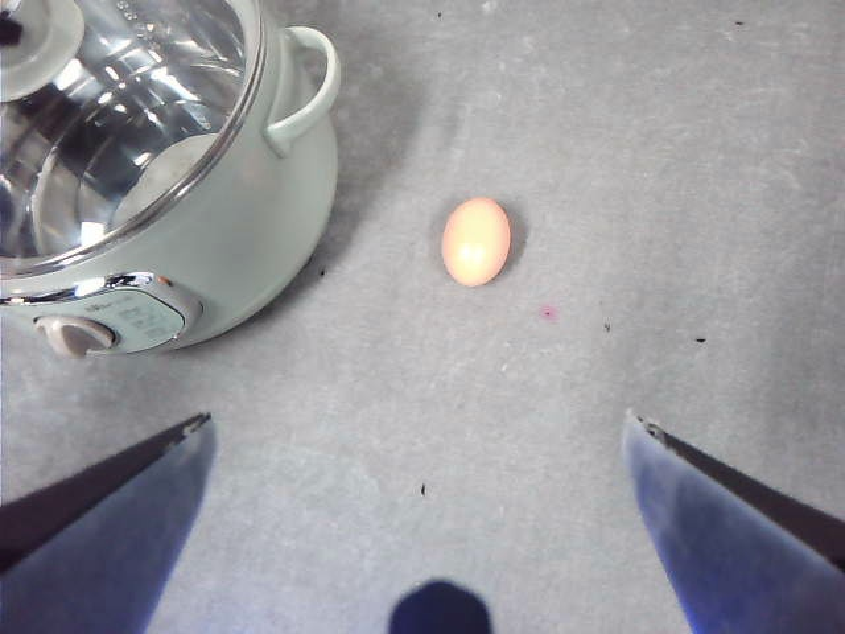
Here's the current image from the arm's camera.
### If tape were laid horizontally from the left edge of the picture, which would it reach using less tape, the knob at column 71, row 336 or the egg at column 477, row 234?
The knob

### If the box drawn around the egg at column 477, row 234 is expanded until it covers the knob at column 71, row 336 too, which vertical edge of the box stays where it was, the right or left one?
Right

